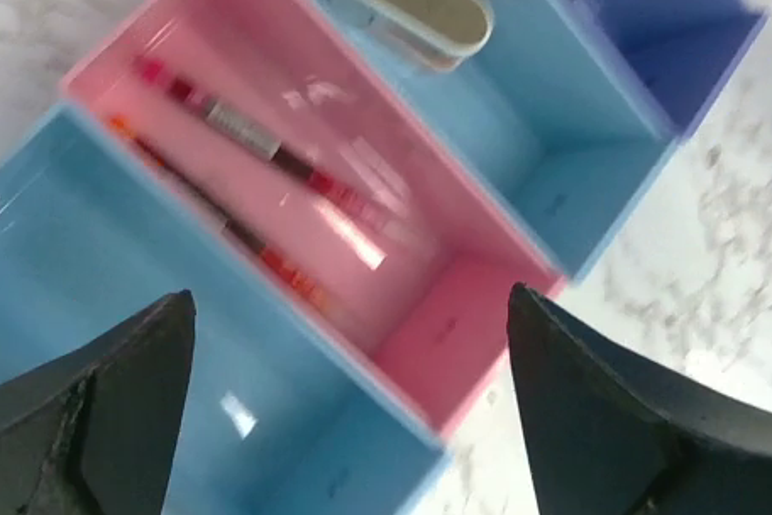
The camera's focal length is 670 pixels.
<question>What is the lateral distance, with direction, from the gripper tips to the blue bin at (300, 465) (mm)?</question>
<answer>22 millimetres left</answer>
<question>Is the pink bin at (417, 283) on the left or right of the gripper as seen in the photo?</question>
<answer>right</answer>
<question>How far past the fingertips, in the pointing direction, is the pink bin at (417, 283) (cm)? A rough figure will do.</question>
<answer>9 centimetres</answer>
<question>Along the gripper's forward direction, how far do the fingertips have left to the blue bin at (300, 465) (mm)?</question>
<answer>20 millimetres</answer>
